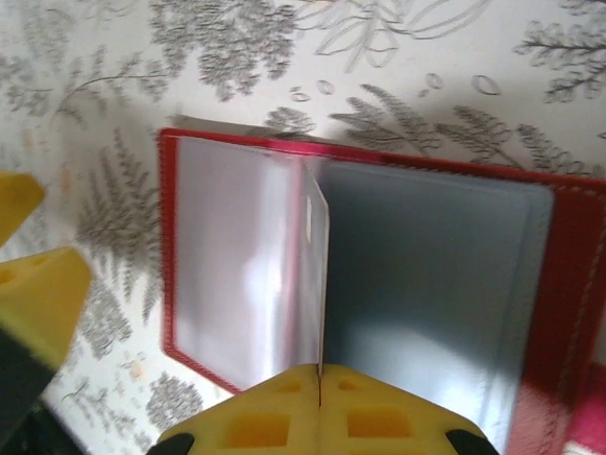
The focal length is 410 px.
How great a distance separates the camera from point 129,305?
0.737 ft

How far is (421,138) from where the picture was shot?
109 millimetres

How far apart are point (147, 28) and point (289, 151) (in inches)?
3.82

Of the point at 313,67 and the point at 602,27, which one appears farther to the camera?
the point at 313,67

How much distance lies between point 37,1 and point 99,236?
14.2 cm

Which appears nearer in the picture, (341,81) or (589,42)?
(589,42)

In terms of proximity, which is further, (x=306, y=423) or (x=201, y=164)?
(x=201, y=164)

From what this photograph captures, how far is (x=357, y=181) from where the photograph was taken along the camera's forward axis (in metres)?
0.119

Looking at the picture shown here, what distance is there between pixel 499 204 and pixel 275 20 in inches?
3.63

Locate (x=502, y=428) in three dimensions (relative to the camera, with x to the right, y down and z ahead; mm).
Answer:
(51, 52, 102)

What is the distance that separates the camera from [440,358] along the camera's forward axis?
109 mm

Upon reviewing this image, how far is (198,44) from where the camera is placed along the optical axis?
0.159m

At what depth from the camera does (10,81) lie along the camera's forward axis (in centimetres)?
28.3

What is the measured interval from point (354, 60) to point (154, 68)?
10.2cm

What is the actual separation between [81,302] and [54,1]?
0.179 metres

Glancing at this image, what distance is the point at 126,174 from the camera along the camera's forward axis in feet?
0.676

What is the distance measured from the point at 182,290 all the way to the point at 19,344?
68 mm

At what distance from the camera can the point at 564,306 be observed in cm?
8.9

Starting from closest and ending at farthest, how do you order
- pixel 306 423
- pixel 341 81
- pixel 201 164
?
pixel 306 423 < pixel 341 81 < pixel 201 164

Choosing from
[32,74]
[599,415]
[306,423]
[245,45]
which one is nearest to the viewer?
[306,423]

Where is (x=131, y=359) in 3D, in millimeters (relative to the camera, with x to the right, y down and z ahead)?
(-97, 75, 232)

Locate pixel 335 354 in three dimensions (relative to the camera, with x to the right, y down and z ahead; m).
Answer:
(0.010, 0.041, 0.131)

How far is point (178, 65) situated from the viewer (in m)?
0.168
